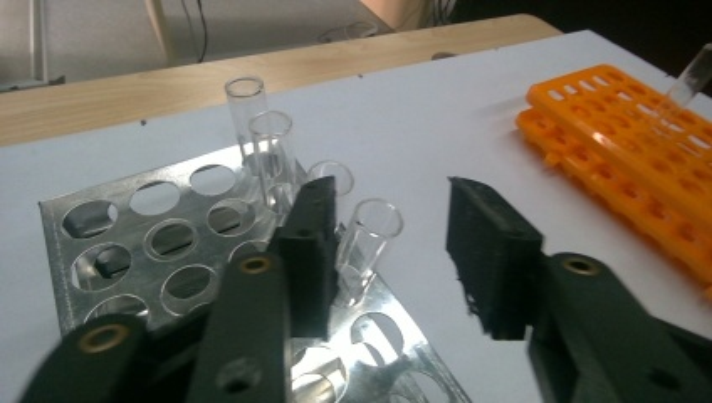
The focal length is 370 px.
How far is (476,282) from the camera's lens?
0.284 feet

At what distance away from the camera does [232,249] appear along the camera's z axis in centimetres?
13.8

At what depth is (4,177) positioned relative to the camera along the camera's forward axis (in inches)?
9.12

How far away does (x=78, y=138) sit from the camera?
26.2 cm

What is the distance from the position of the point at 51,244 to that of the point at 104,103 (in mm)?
242

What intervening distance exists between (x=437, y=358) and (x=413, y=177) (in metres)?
0.18

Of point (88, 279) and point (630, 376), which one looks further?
point (88, 279)

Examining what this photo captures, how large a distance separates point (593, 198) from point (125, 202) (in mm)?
324

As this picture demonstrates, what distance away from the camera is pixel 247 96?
13.8 centimetres

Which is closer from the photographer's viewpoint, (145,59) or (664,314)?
(664,314)

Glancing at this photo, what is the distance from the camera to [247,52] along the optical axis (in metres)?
1.63

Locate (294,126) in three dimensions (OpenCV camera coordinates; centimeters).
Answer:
(-5.1, -6.2, 30.3)

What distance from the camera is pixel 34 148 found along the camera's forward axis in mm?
250

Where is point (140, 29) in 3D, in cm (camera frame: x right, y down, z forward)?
(-101.1, -80.9, 169.5)

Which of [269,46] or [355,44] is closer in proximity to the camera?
[355,44]

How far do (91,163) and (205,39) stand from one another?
57.67 inches

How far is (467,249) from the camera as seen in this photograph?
0.09 m

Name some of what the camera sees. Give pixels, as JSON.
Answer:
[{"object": "clear tube", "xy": [365, 247]}]
